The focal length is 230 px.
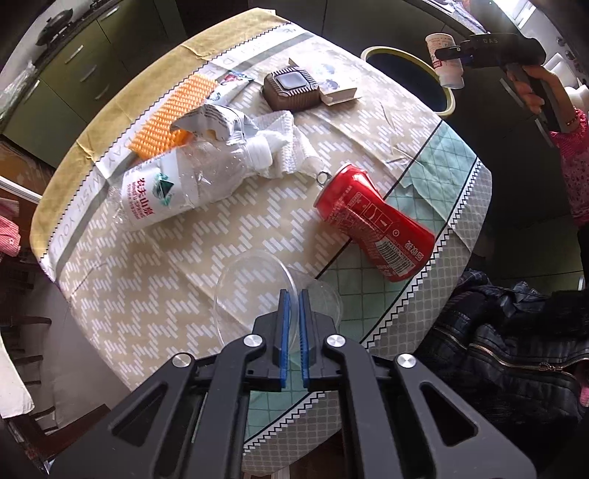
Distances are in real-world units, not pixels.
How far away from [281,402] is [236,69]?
1.475ft

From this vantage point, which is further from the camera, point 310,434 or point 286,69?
point 286,69

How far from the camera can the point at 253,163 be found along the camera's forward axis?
0.202 meters

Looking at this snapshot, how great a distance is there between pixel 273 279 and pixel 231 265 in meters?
0.045

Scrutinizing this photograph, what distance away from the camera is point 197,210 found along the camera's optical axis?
23.0 cm

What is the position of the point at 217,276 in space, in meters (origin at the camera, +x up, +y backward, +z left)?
(-0.035, -0.220, 0.076)

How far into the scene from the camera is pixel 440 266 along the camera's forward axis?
23.0cm

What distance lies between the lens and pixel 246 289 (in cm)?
22.0

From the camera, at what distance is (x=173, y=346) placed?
0.678 ft

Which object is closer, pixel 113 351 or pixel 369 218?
pixel 369 218

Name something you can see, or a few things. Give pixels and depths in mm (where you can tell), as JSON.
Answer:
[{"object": "orange brush", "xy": [173, 114], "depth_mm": 220}, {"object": "crushed red cola can", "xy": [372, 221], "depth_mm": 167}, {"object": "table", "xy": [147, 280], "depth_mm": 217}, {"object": "crushed clear water bottle", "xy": [177, 188]}, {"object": "brown square case", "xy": [291, 90], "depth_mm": 228}, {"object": "crumpled white tissue", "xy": [284, 144], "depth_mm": 217}]

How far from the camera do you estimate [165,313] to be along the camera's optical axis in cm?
21.2

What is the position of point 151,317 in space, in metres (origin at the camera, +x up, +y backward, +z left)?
(-0.086, -0.210, 0.159)

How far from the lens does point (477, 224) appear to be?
0.790 ft

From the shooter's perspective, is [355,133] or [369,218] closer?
[369,218]

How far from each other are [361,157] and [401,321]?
194mm

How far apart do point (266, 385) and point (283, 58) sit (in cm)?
39.8

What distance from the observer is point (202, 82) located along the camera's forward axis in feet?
0.757
